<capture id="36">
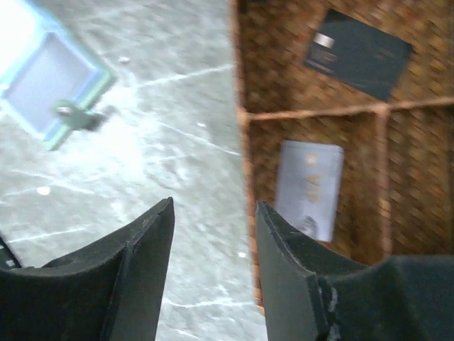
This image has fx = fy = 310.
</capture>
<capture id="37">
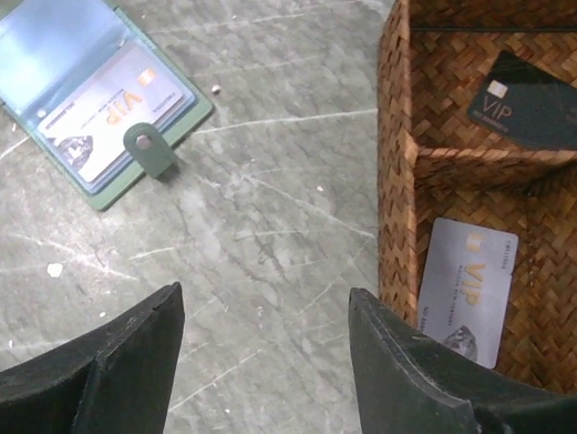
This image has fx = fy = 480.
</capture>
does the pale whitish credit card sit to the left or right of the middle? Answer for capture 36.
right
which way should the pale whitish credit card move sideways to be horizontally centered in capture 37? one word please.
right
